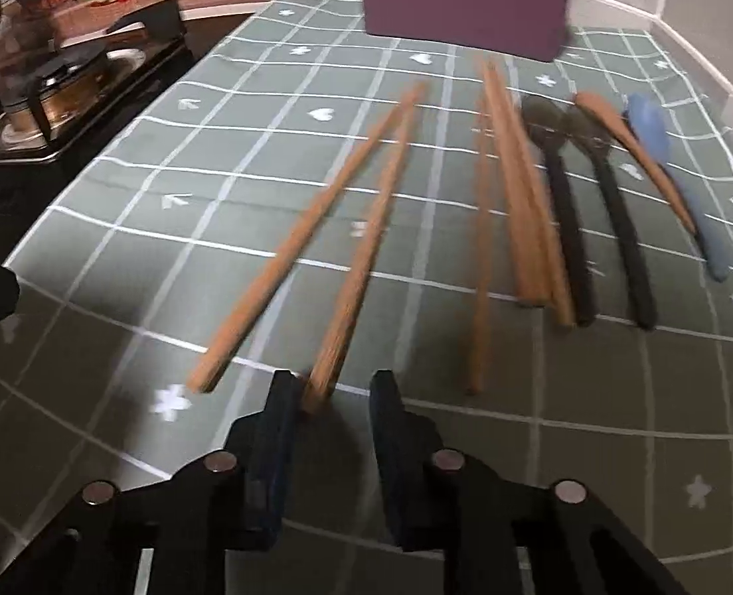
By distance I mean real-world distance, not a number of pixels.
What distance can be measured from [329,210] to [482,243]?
0.069m

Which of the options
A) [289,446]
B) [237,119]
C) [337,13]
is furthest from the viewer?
[337,13]

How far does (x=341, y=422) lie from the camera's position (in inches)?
4.96

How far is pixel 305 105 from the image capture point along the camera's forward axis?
23.9 cm

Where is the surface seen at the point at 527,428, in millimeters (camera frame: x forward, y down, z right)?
(124, 44, 54)

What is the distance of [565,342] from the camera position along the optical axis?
0.464 feet

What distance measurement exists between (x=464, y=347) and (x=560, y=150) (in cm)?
14.7

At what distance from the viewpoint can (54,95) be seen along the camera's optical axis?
23.3cm

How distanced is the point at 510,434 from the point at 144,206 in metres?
0.194

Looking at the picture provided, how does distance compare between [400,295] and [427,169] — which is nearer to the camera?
[400,295]

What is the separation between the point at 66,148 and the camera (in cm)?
21.9

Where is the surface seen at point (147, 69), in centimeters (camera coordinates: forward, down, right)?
(27.6, -19.7, -18.8)

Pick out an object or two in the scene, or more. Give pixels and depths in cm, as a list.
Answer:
- blue spoon (659, 146): 21.3 cm
- green checked mat (202, 159): 20.6 cm
- wooden spoon (615, 119): 22.6 cm

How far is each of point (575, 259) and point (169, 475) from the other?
178 millimetres

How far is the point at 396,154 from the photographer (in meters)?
0.206

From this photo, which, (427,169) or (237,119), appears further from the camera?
(237,119)

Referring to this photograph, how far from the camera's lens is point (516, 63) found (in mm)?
284

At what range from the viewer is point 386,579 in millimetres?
97
